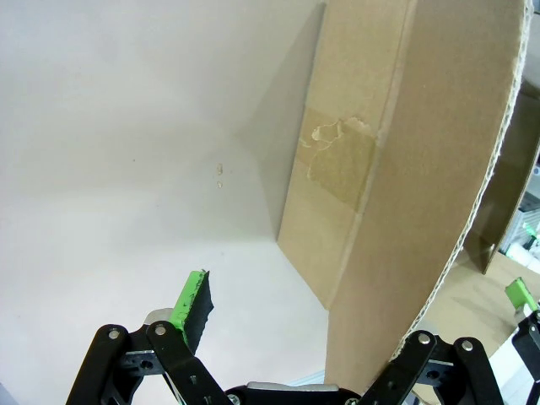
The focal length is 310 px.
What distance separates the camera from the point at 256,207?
29.5 centimetres

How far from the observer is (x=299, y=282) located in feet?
1.233

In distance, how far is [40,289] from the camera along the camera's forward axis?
232 mm

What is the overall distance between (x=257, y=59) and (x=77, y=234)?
211 millimetres

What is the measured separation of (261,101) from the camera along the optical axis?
0.246m

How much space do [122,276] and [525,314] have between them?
0.379 metres

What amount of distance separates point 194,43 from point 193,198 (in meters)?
0.130

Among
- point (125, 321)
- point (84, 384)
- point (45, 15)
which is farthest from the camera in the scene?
point (125, 321)

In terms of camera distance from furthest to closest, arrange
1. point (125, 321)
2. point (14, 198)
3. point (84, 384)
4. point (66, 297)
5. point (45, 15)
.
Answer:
point (125, 321)
point (66, 297)
point (14, 198)
point (45, 15)
point (84, 384)

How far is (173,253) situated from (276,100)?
169 millimetres

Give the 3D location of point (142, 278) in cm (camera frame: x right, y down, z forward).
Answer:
(-12.5, 6.9, 27.7)

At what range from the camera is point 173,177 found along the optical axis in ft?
0.804

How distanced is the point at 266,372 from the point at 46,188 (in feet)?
1.417

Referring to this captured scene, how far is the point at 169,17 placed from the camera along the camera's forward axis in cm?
18.2

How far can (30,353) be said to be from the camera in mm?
255

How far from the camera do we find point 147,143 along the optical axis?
222 mm

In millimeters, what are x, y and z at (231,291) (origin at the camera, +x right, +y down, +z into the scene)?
(-43, 95, 335)

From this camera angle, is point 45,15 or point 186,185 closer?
point 45,15

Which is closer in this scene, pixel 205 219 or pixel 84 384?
pixel 84 384

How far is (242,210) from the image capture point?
290 millimetres

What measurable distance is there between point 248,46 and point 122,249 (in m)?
0.204

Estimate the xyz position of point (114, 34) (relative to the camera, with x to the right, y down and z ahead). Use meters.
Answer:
(-0.109, -0.122, 0.171)
